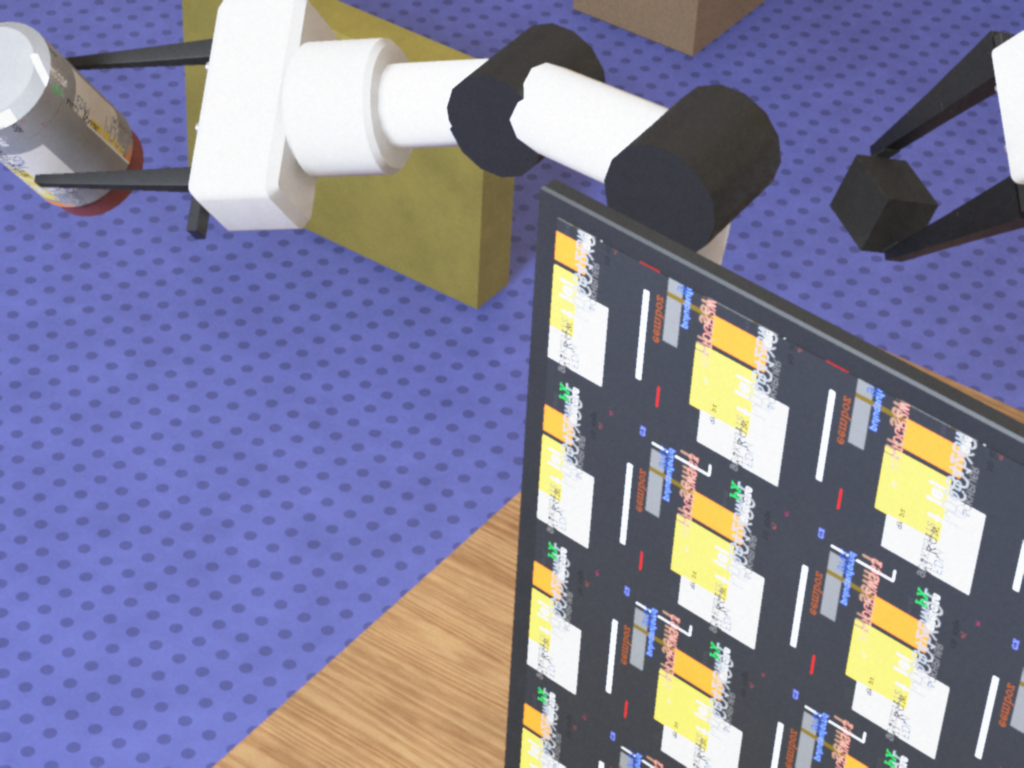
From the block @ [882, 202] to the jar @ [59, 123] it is 46cm.
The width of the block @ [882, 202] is 5cm.
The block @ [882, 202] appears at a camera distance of 147cm.
